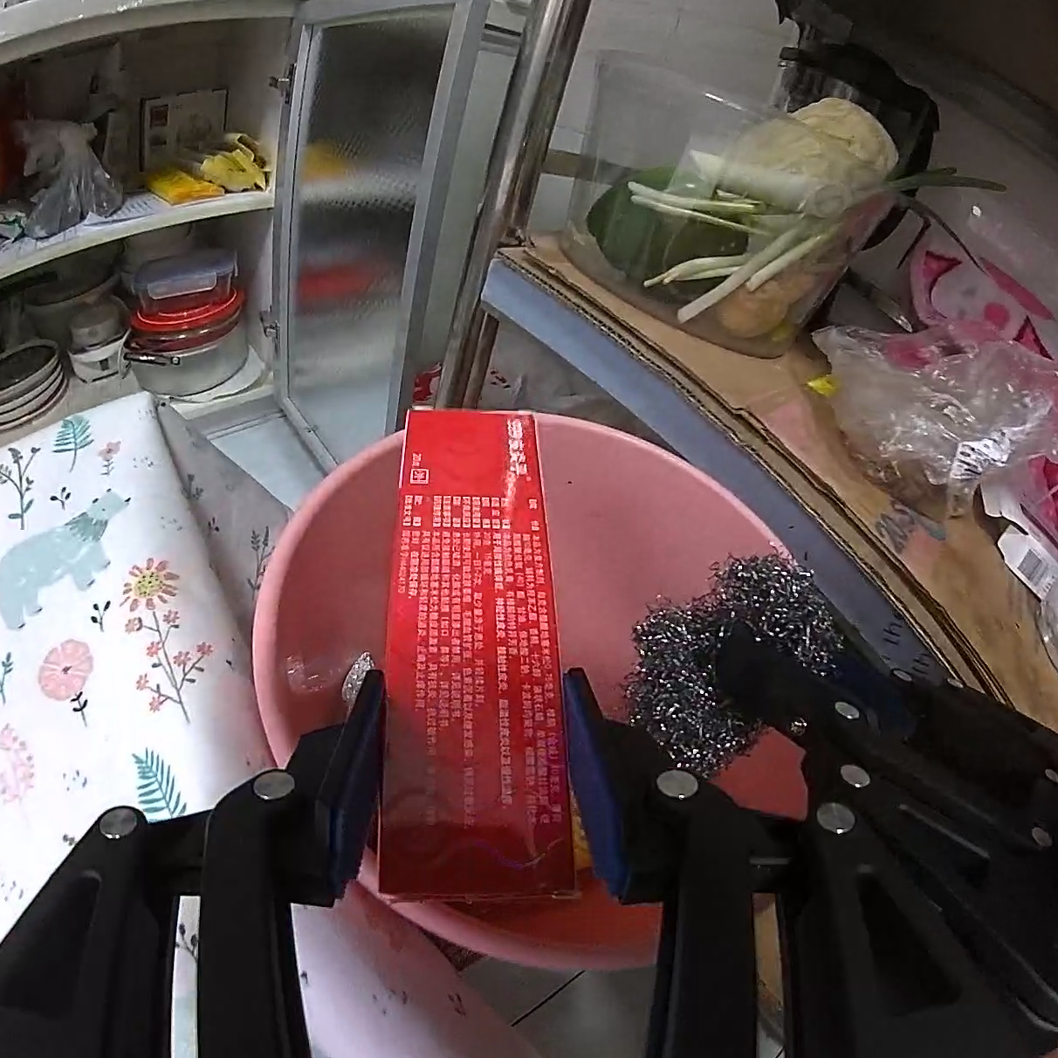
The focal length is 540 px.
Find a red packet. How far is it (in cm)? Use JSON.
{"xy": [474, 802], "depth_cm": 10.2}
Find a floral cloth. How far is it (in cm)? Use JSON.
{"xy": [18, 652], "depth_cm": 13.1}
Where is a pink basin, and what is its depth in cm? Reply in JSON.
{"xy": [639, 526], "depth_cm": 26.5}
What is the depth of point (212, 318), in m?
0.749
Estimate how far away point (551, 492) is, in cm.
26.5
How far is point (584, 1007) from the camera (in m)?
0.433
